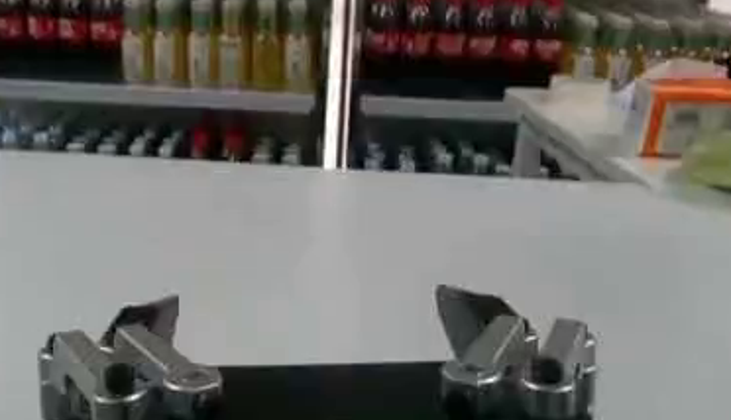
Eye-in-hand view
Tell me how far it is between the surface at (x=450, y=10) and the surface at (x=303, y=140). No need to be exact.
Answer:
46 centimeters
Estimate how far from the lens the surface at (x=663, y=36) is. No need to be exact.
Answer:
143 centimeters
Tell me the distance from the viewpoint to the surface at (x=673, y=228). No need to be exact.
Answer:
61 centimeters
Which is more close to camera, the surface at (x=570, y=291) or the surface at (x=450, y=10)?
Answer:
the surface at (x=570, y=291)
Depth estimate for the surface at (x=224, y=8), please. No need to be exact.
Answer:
137 centimeters
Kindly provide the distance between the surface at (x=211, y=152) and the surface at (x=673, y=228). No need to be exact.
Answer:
105 centimeters
